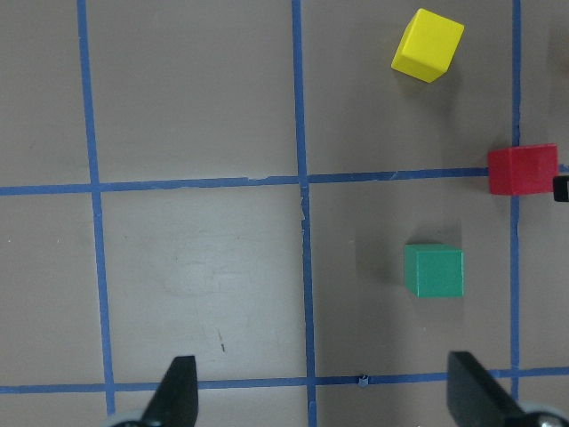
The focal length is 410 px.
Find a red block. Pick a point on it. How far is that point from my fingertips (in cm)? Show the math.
Where the fingertips would meet: at (318, 363), depth ≈ 16.0 cm
Red block: at (518, 169), depth ≈ 42.0 cm
Forward = object depth - fingertip depth = 42.0 - 16.0 = 26.0 cm
Right of the fingertips ≈ 22.4 cm
Down from the fingertips ≈ -10.4 cm
Straight-line distance = √(forward² + right² + down²) = √(26.0² + 22.4² + (-10.4)²) = 35.9 cm
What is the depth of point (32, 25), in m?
0.461
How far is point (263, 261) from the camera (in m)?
0.480
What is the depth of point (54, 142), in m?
0.472
